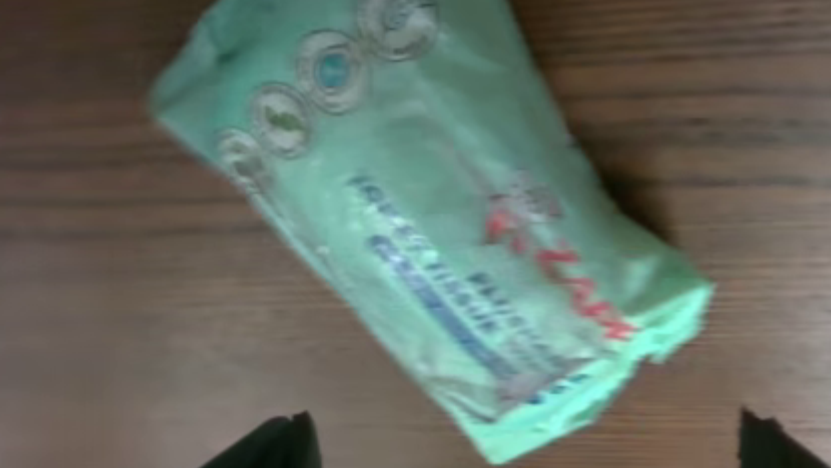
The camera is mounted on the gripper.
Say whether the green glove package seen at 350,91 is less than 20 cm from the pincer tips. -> yes
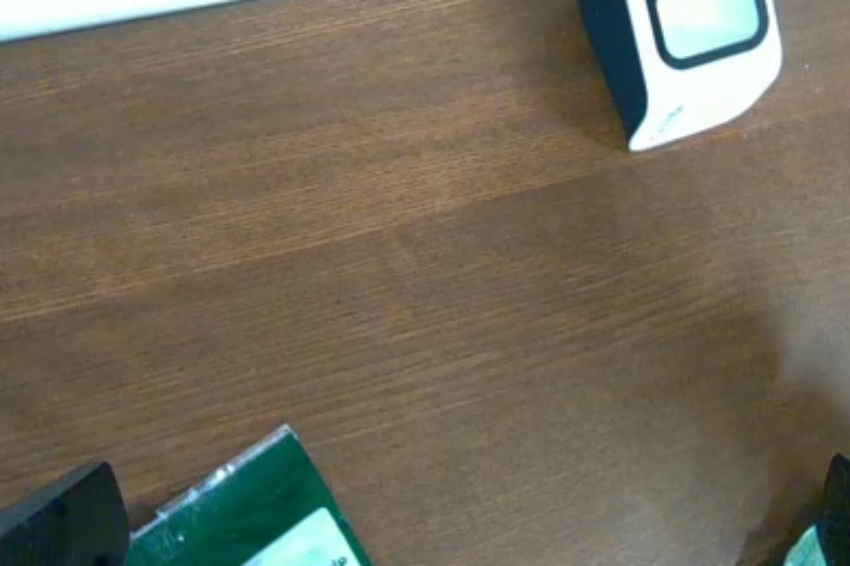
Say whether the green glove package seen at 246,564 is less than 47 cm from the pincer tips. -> yes
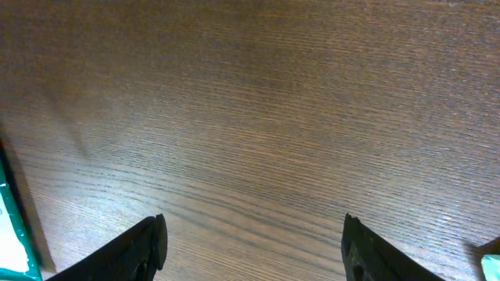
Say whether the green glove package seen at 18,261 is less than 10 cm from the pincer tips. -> no
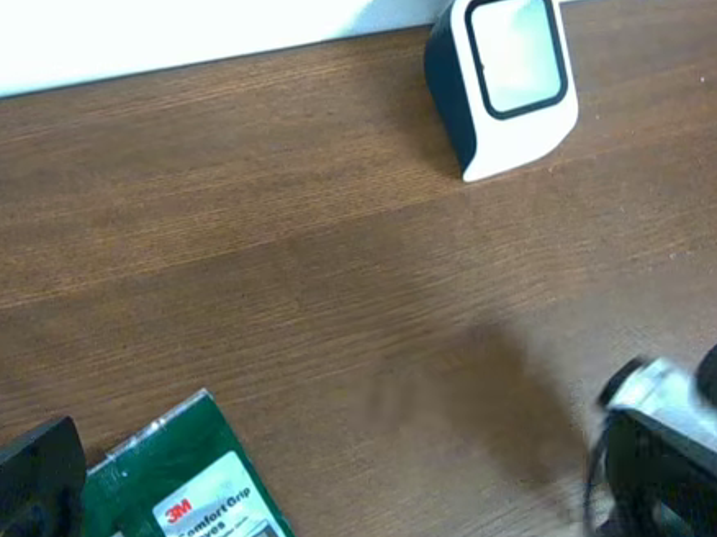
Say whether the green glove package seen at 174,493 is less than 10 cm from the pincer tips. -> no
